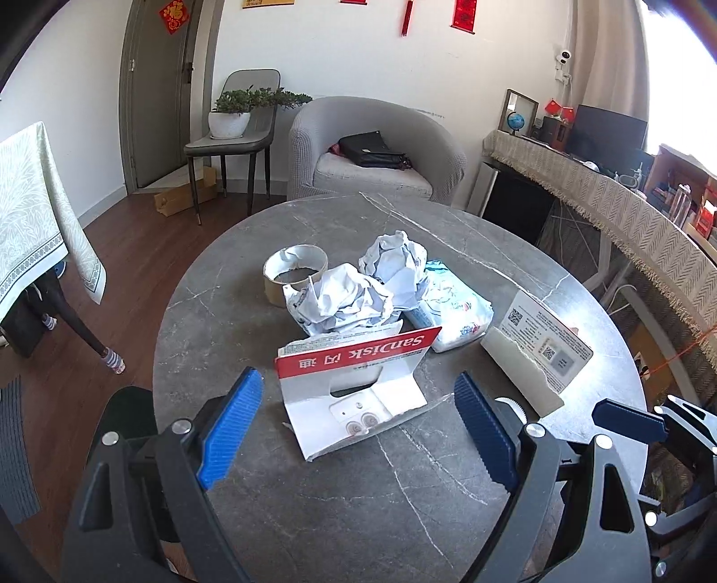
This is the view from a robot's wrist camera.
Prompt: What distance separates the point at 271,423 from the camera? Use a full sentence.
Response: The distance from the camera to the point at 271,423 is 125 millimeters.

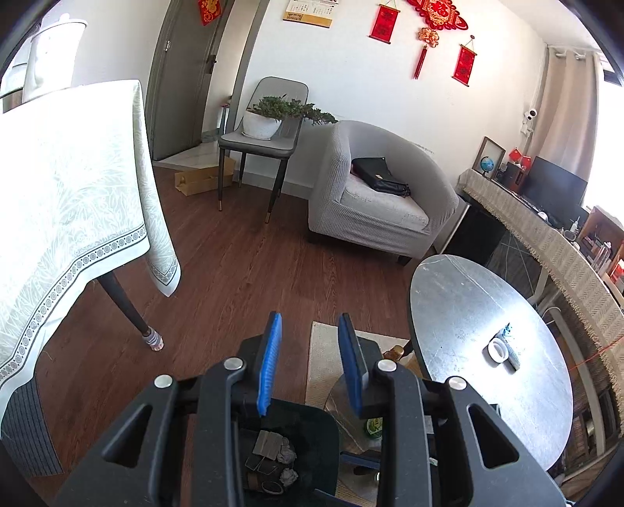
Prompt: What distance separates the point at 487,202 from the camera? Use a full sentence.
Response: The distance from the camera to the point at 487,202 is 1218 millimeters.

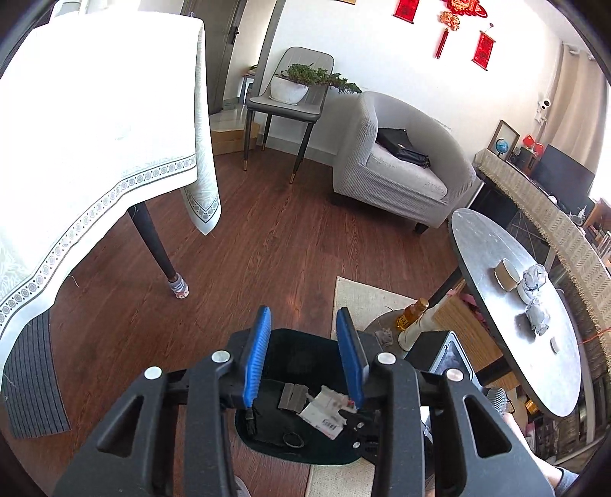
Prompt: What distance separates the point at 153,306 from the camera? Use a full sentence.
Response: The distance from the camera to the point at 153,306 is 610 millimeters.

